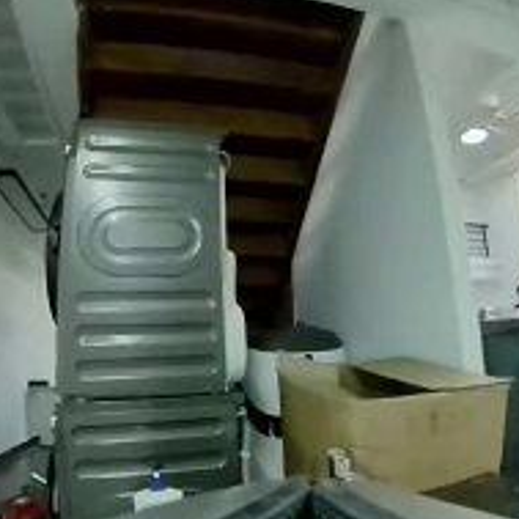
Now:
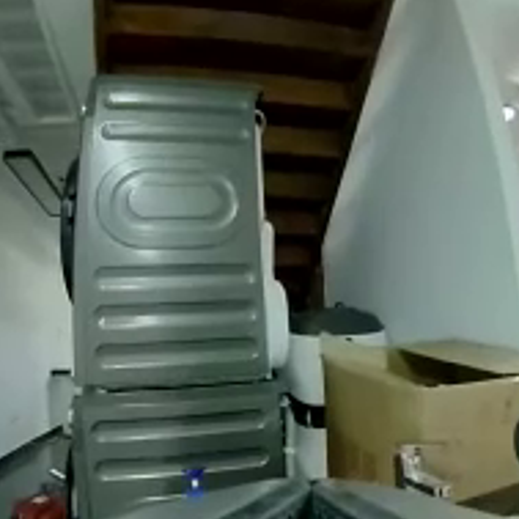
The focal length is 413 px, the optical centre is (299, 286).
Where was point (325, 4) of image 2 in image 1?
[292, 45]
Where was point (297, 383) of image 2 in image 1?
[258, 395]
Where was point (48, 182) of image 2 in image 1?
[30, 199]
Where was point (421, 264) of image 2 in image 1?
[376, 287]
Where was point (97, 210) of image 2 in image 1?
[78, 241]
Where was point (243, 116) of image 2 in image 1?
[209, 159]
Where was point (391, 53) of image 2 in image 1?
[351, 93]
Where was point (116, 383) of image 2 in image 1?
[93, 393]
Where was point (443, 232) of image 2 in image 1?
[395, 258]
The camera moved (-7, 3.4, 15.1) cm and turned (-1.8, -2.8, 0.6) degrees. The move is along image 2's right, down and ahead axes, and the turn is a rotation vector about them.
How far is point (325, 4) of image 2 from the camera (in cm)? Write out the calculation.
Same point in image 1: (292, 45)
Lens distortion: too large to triangulate
Depth ~ 155.7 cm
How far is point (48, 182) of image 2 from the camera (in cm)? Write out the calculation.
Same point in image 1: (30, 199)
Lens distortion: too large to triangulate
Depth ~ 264.4 cm
